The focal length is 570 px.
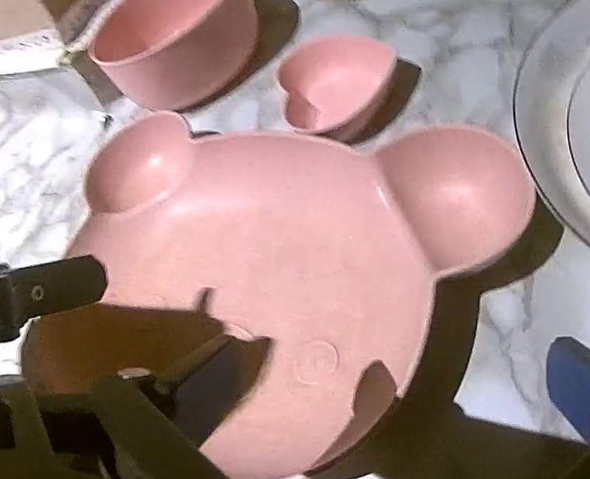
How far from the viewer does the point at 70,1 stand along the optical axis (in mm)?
367

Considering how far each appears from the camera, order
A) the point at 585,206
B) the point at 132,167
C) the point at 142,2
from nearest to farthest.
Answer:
the point at 585,206
the point at 132,167
the point at 142,2

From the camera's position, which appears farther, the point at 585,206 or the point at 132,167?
the point at 132,167

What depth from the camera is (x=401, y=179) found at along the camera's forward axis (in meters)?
0.237

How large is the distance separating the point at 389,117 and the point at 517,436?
0.175 metres

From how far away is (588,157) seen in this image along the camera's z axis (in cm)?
20.8

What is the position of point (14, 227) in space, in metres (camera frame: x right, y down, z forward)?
(-0.204, -0.006, 0.382)

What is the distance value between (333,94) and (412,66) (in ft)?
0.154

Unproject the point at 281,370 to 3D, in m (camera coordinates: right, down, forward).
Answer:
(-0.006, 0.052, 0.227)

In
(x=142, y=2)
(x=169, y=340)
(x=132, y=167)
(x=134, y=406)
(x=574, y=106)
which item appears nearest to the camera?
(x=134, y=406)

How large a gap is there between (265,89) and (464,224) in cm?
17.4

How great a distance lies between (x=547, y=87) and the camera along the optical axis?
0.227 metres

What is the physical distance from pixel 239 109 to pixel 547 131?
0.628 ft

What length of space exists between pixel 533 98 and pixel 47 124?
1.246ft

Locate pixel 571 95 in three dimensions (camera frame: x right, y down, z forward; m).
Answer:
(0.118, -0.063, 0.224)

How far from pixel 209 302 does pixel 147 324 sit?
0.032 metres

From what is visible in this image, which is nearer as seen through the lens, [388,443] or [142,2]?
[388,443]

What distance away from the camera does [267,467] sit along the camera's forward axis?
19.0 cm

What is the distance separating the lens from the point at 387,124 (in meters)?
0.290

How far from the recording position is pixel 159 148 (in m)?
0.312

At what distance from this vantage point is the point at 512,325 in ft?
0.678

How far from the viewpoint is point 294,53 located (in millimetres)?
318

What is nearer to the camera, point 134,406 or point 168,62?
point 134,406
